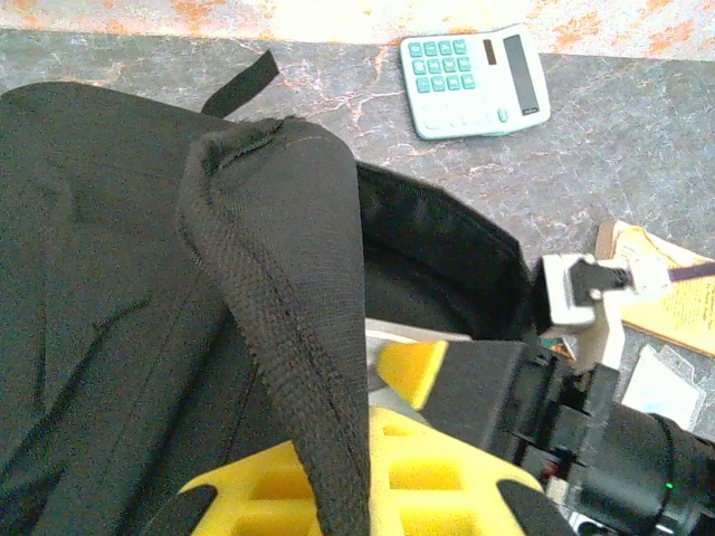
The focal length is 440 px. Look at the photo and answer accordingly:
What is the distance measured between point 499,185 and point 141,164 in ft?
1.179

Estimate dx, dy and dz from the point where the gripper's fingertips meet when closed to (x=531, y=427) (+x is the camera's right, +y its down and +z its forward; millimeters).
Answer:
(76, 34, 96)

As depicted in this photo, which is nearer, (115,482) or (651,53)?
(115,482)

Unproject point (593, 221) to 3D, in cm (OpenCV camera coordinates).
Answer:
(27.8, -5.5, 50.2)

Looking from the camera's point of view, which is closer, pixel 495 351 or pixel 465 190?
pixel 495 351

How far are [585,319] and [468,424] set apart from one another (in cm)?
8.3

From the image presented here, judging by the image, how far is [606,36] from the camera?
53.2 cm

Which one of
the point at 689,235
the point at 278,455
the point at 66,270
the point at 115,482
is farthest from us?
the point at 689,235

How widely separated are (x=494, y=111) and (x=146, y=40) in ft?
1.173

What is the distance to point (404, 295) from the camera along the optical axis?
1.085 feet

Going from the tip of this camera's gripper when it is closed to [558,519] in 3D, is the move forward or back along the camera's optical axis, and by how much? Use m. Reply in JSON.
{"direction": "back", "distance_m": 0.040}

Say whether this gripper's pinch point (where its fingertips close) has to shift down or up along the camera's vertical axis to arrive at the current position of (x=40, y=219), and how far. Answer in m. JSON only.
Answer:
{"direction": "up", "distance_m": 0.062}

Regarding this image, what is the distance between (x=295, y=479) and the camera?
0.072 meters

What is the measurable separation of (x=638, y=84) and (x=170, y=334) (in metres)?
0.642

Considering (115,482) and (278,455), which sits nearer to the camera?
(278,455)

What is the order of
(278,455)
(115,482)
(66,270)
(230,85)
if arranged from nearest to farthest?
1. (278,455)
2. (115,482)
3. (66,270)
4. (230,85)

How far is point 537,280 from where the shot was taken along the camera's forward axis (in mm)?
245

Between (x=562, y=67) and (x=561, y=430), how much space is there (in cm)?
51.6

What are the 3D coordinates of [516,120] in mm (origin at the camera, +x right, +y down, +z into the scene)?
(177, -160, 470)

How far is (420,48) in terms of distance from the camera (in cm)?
47.4

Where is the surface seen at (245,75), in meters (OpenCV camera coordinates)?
(-0.106, -0.192, 0.433)

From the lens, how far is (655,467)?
0.186 metres

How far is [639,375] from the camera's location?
1.545 ft

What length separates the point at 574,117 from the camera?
52.9cm

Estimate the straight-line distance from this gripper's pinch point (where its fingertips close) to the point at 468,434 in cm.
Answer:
11.6

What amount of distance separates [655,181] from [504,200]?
0.222 m

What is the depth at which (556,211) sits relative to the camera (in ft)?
1.615
